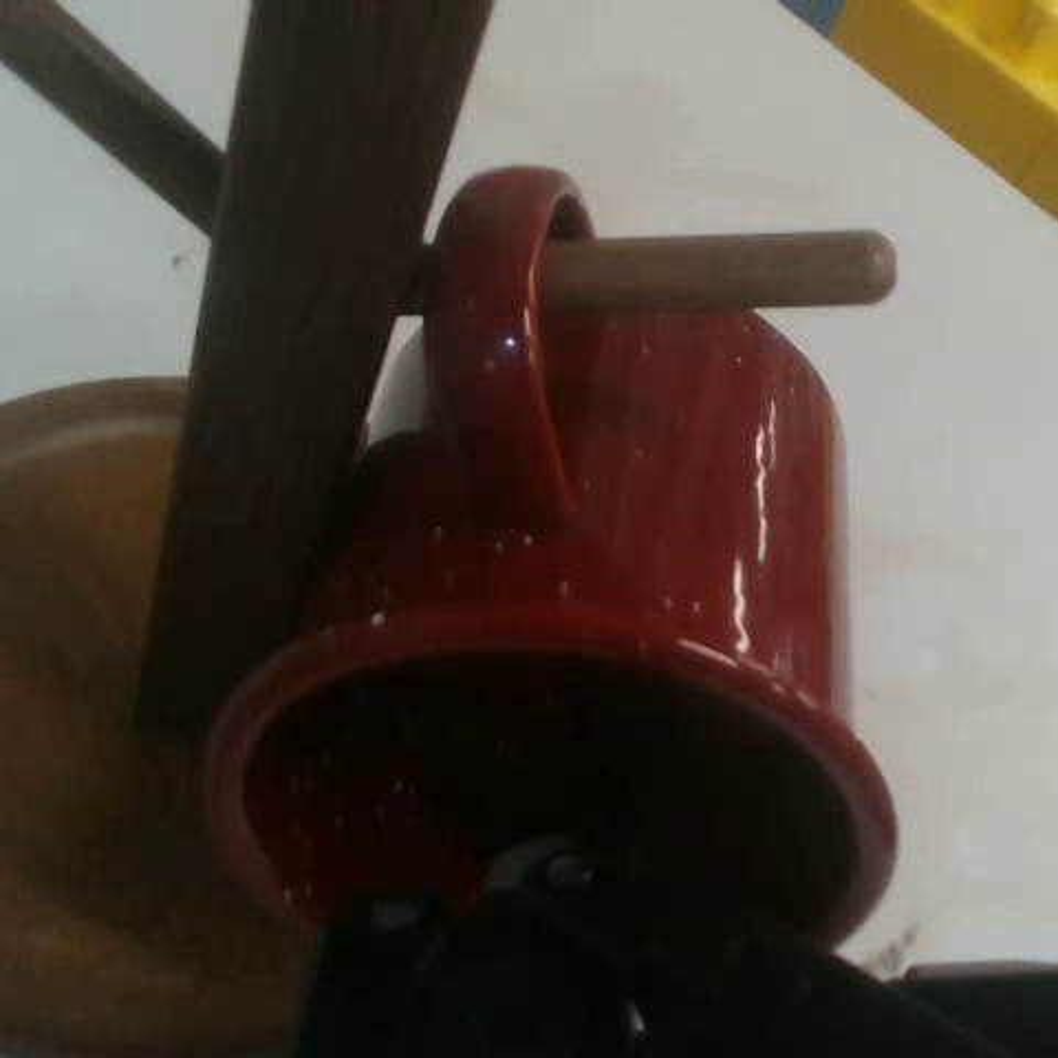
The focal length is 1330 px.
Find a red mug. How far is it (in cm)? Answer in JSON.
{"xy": [576, 633], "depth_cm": 16.4}
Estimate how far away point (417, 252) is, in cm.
16.3
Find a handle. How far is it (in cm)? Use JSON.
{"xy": [488, 386], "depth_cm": 16.6}
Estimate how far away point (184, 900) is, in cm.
23.8
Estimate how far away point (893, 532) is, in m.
0.388
